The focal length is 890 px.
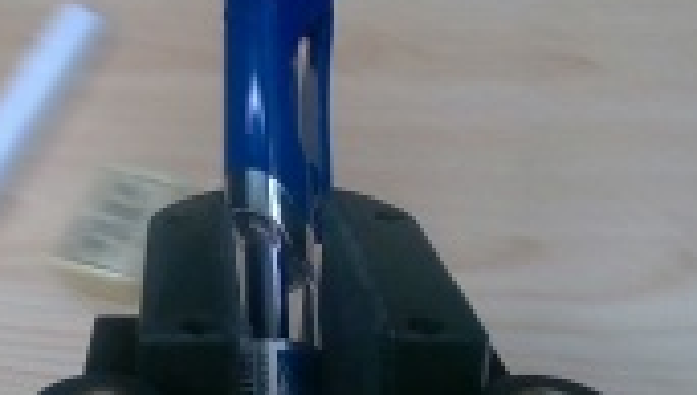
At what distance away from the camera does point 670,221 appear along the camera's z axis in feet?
0.70

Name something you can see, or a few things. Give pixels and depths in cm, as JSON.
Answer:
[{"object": "pen", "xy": [279, 6], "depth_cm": 10.9}]

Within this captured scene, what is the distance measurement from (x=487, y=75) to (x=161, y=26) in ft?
0.32

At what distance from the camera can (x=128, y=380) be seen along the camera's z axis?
0.07 m

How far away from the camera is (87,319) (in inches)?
8.18

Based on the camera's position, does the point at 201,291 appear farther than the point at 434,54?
No

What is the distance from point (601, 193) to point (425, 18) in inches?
2.91

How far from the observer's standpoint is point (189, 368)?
0.244 feet

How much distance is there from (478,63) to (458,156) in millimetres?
33

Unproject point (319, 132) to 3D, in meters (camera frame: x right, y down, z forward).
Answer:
(-0.004, -0.008, 0.109)

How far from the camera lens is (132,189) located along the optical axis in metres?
0.21

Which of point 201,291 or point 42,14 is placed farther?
point 42,14

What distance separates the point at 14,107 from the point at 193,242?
0.558 ft

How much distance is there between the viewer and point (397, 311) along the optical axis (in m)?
0.08

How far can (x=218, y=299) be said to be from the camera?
8.1 centimetres

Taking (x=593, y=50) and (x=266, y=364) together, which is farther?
(x=593, y=50)

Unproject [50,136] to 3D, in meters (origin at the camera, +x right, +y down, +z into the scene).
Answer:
(-0.086, -0.018, 0.246)

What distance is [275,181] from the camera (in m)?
0.10
